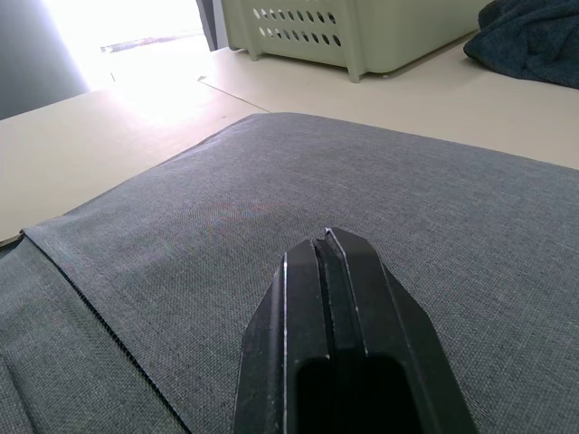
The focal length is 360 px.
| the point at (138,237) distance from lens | 6.1 in |
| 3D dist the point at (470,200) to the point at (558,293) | 2.0 in |
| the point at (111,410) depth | 3.6 in |
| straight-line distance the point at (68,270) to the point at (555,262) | 7.0 in |
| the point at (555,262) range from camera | 4.3 in |
